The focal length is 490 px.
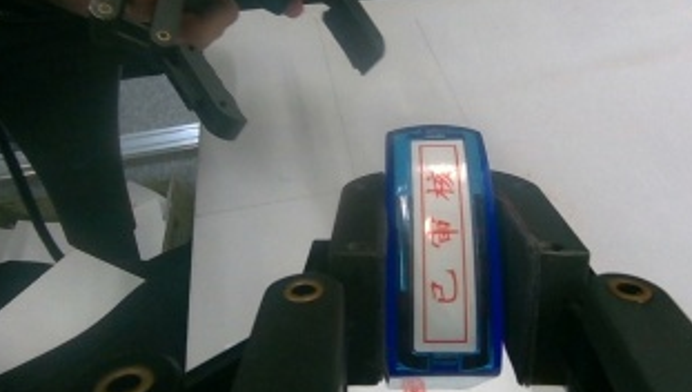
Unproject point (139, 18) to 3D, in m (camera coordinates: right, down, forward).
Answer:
(-0.086, -0.074, 0.208)

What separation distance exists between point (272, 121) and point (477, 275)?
1.022ft

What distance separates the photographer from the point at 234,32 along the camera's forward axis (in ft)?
1.516

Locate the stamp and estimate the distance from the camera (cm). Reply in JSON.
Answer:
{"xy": [446, 255], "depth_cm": 8.6}

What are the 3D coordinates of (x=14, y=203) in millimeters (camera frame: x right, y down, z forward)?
(-722, 16, 1130)

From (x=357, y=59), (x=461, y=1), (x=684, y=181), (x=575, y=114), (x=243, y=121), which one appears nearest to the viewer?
(x=243, y=121)

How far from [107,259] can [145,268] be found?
0.185 m

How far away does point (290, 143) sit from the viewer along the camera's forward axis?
35.9 centimetres

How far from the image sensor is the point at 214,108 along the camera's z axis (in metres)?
0.205

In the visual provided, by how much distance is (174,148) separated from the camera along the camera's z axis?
1.341 m

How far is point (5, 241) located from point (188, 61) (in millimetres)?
1104

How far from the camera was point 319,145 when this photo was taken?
35.6 cm

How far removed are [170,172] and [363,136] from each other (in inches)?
40.80

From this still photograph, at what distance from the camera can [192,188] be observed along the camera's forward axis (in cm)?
124.1

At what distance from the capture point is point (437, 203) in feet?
0.290

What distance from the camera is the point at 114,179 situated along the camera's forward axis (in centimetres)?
47.2

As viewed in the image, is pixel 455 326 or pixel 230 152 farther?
pixel 230 152

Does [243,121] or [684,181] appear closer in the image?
[243,121]
